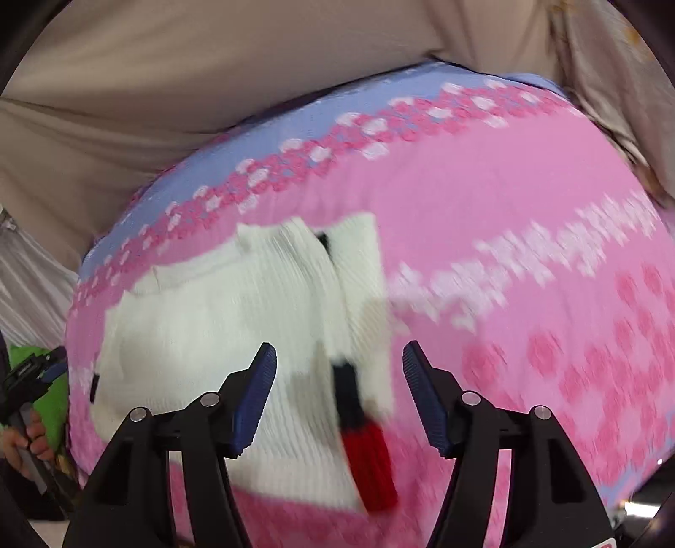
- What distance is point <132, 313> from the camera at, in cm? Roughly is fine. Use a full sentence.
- In camera coordinates, point <132, 313> has a depth of 31 cm.
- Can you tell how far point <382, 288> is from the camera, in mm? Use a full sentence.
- The camera is separated from point <382, 288> by 220 mm.
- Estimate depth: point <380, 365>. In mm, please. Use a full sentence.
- Looking through the camera, point <380, 365> is about 191 mm away.
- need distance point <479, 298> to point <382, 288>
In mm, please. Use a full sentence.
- Going straight from point <479, 298> to point <382, 288> covers 85 mm.
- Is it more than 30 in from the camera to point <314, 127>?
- no
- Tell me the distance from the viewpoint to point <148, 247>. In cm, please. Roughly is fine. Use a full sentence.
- From the viewpoint of this photo, point <148, 247> is 42 cm away.
